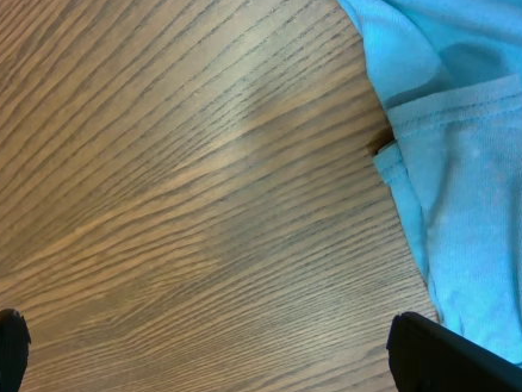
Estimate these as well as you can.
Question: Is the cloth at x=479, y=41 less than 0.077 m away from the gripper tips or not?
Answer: No

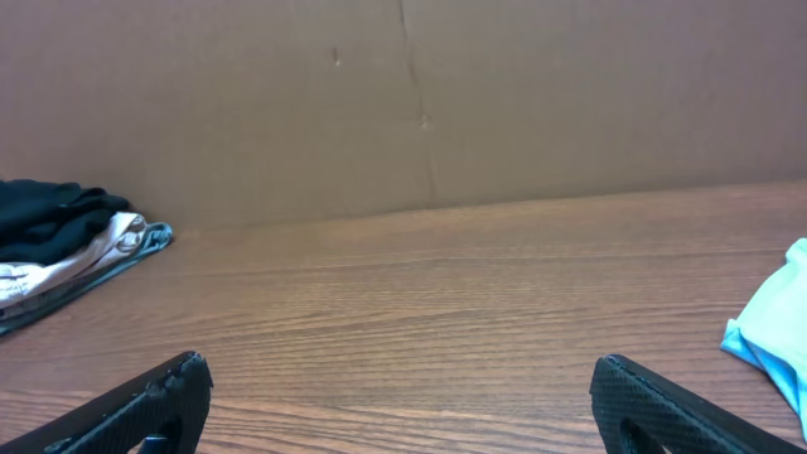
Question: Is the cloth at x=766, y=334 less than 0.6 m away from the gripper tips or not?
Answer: Yes

